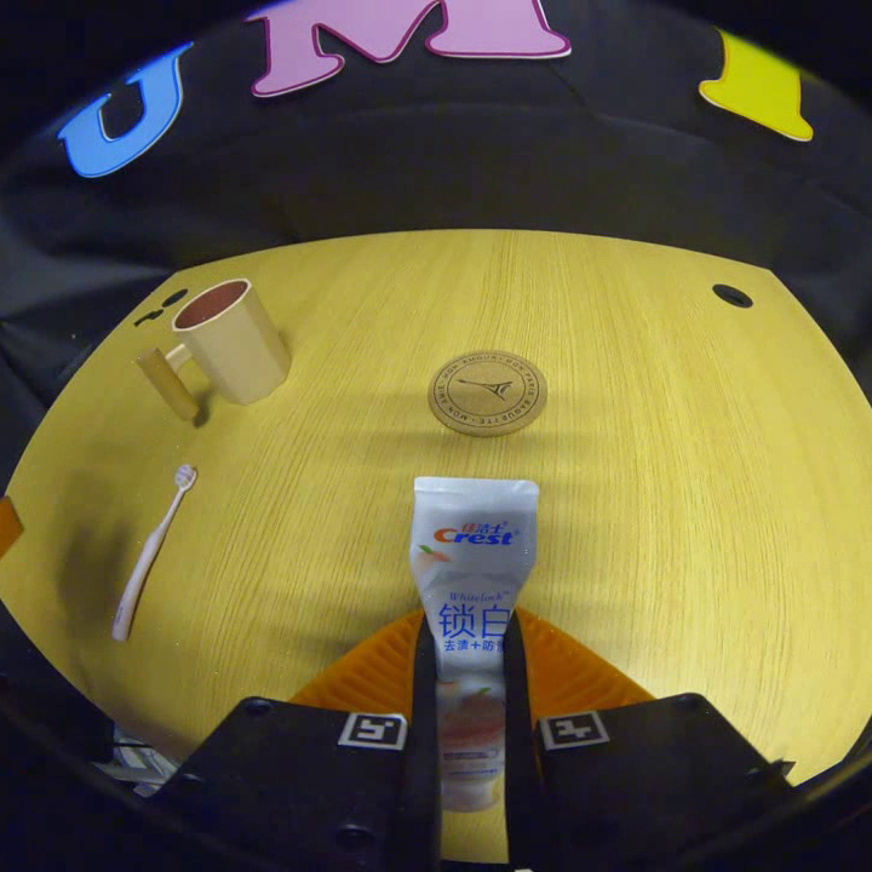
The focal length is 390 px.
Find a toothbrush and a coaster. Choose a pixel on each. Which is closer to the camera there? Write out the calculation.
Toothbrush: at (187, 470), depth ≈ 28.6 cm
Coaster: at (487, 391), depth ≈ 31.8 cm
Compare the depths: 28.6 < 31.8
Closer to the camera: toothbrush
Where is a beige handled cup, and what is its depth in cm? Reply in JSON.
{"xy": [224, 331], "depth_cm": 26.4}
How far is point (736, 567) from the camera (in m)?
0.206
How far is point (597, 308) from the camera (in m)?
0.374
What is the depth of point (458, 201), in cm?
43.7
